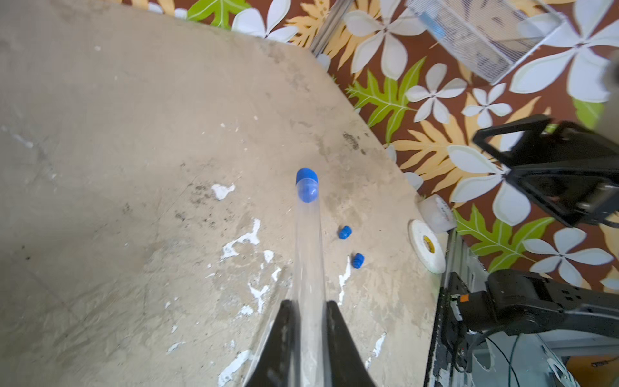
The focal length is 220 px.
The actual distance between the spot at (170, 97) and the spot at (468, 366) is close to 64 cm.
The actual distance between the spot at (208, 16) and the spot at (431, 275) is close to 72 cm.
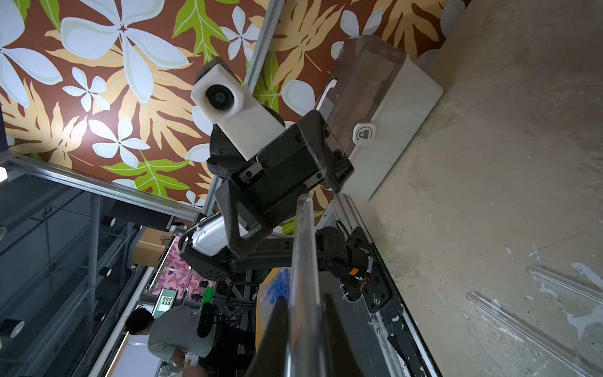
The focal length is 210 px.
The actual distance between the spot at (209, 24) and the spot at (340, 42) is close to 32 cm.
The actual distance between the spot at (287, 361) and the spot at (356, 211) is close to 60 cm.
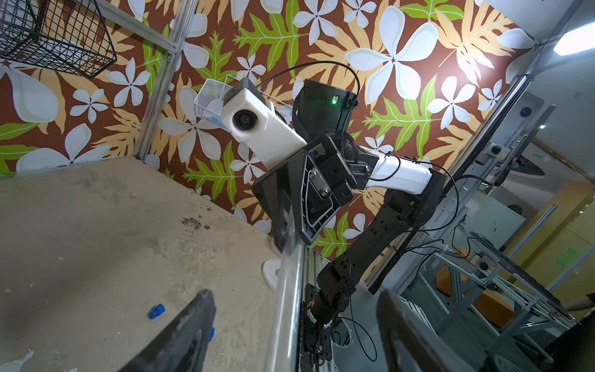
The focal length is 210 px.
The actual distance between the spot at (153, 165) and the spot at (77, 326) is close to 64 cm.
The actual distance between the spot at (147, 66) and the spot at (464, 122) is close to 104 cm.
